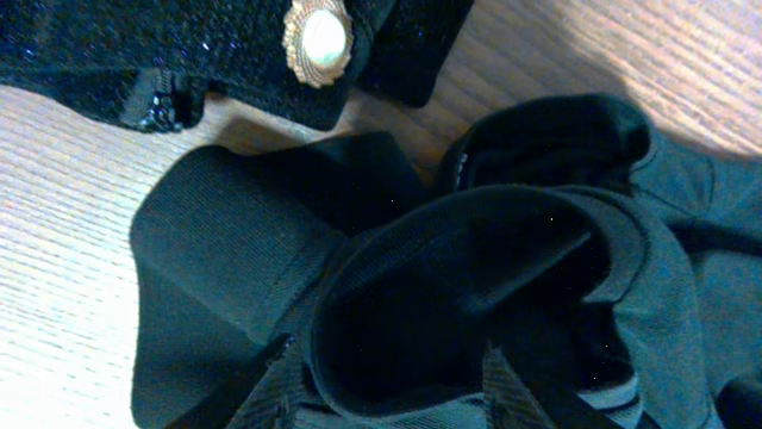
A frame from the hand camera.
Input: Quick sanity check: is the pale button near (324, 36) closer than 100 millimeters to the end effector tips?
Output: Yes.
